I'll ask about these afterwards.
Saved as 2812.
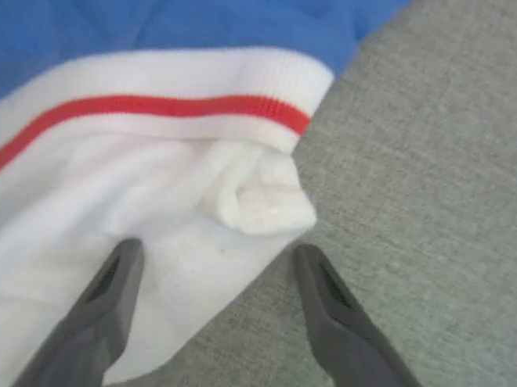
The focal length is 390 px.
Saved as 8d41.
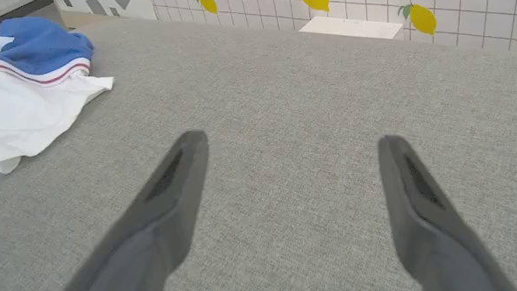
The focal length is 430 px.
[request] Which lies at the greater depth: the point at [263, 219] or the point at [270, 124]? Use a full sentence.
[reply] Of the point at [263, 219] and the point at [270, 124], the more remote from the camera is the point at [270, 124].
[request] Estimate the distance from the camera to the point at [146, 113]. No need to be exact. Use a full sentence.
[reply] The camera is separated from the point at [146, 113] by 14 inches.
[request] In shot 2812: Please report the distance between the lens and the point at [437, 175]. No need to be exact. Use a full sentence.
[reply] Looking through the camera, the point at [437, 175] is about 4 inches away.
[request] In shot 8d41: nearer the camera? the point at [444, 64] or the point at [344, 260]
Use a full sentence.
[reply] Comparing how far the point at [444, 64] and the point at [344, 260] are from the camera, the nearer is the point at [344, 260].
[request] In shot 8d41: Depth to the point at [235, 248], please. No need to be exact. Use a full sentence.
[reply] The point at [235, 248] appears at a camera distance of 9 inches.
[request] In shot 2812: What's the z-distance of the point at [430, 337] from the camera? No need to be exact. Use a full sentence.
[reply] The estimated depth of the point at [430, 337] from the camera is 4 inches.
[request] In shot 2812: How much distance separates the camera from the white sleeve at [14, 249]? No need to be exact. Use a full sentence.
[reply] The distance from the camera to the white sleeve at [14, 249] is 3 inches.
